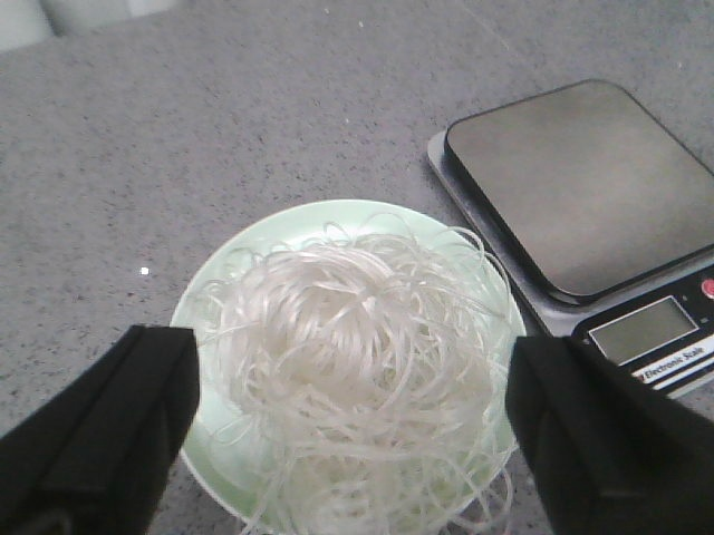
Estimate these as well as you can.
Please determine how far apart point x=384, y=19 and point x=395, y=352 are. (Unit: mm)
About 335mm
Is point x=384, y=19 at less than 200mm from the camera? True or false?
False
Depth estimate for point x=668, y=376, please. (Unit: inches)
About 10.5in
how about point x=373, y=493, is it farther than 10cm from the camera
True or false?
True
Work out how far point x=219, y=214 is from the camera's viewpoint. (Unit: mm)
About 345mm
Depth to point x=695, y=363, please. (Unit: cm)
About 27.1cm
